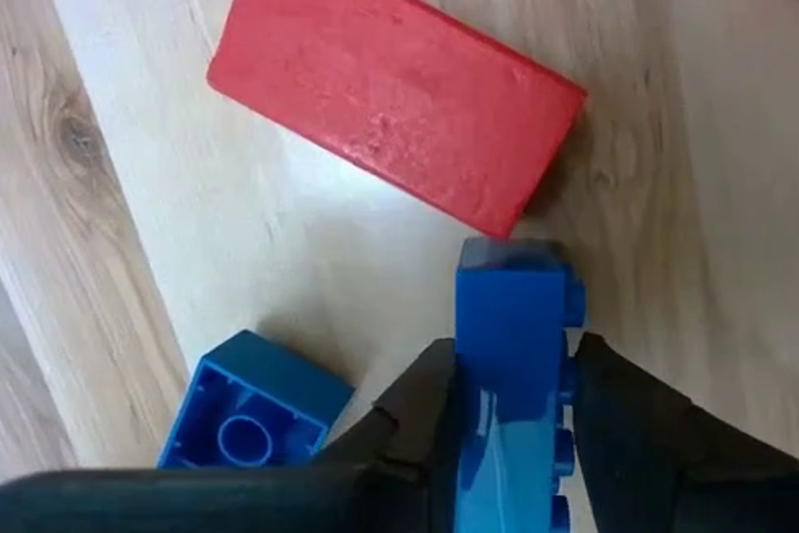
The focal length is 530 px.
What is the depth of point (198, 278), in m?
0.132
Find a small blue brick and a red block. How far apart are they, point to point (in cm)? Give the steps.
Small blue brick: at (510, 383), depth ≈ 9.4 cm
Red block: at (392, 97), depth ≈ 8.8 cm
Gap in the image plane ≈ 5.3 cm
Depth gap = 9.4 - 8.8 = 0.6 cm
Total distance = √(gap in the image plane² + depth gap²) = √(5.3² + 0.6²) = 5.3 cm
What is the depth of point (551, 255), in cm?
10.1
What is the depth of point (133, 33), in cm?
11.9
